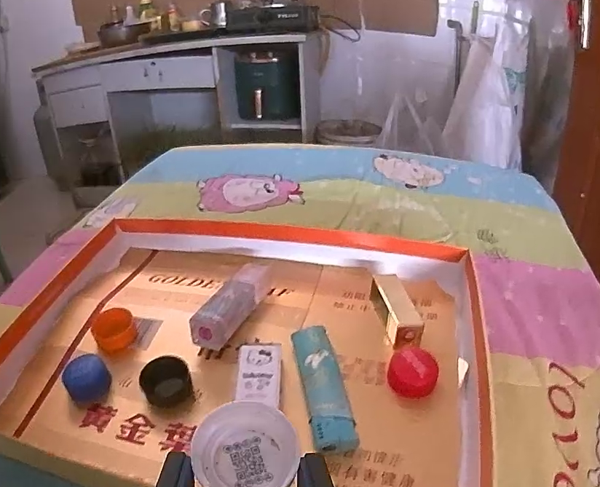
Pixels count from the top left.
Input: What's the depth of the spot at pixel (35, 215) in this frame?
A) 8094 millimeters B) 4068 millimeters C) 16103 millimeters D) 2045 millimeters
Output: D
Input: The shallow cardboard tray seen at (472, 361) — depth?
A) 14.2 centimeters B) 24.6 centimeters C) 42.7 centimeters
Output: B
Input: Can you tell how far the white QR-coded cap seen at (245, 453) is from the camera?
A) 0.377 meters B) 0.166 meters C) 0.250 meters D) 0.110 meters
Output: D
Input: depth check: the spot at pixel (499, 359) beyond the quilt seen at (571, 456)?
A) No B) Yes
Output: B
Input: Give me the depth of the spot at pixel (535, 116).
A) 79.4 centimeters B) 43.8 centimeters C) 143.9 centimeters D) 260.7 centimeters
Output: C
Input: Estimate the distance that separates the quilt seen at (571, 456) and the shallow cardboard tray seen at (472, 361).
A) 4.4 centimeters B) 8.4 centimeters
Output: B
